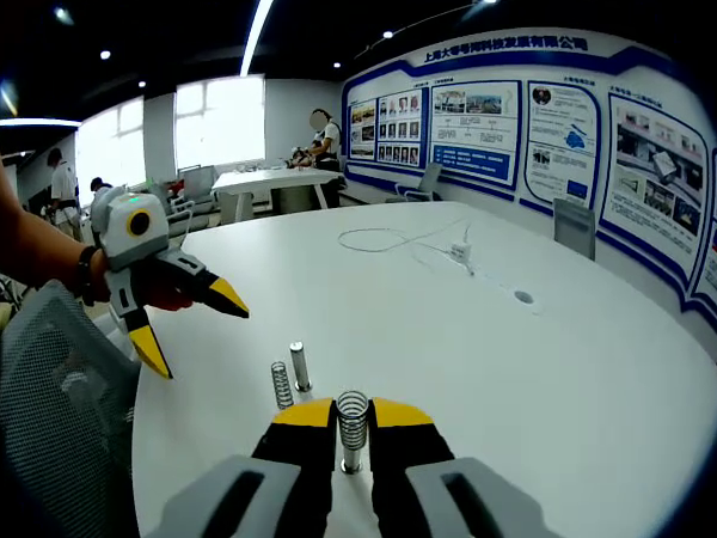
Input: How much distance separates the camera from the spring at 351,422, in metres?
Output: 0.11 meters
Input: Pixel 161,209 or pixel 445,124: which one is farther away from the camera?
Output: pixel 445,124
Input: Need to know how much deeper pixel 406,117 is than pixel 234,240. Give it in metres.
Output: 2.23 meters
